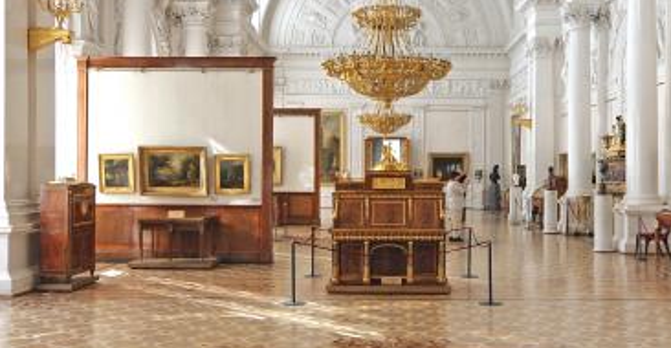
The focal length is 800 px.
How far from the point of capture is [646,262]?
13715 millimetres

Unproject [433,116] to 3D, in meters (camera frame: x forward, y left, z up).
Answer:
(35.24, -4.37, 2.57)

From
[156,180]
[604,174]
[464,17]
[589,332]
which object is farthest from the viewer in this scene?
[464,17]

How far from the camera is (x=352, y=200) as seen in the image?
10.7 m

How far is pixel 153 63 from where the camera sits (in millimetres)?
13658

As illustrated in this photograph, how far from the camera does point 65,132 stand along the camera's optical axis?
47.8 ft

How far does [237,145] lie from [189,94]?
1.19 metres

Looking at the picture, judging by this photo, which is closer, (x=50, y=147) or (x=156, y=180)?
(x=50, y=147)

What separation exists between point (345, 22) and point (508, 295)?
87.4 ft

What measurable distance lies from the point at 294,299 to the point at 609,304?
3.71m

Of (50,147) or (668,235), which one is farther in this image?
(668,235)

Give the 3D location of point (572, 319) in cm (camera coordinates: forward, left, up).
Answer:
(826, -249, -153)

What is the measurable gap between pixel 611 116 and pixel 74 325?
14.5m

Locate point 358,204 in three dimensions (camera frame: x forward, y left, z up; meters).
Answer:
(10.74, -0.32, -0.41)

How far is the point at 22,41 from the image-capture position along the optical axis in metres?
10.8

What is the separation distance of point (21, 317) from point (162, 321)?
1.53 meters

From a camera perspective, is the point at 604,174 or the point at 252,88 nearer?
the point at 252,88

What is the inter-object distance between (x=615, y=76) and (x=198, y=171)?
10.5m

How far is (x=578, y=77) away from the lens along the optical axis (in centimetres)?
1949

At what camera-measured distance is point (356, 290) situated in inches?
414

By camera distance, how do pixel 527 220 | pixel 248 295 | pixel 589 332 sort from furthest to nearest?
1. pixel 527 220
2. pixel 248 295
3. pixel 589 332

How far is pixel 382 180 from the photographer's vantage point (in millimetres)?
10694

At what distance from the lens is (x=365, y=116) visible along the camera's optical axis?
2124cm
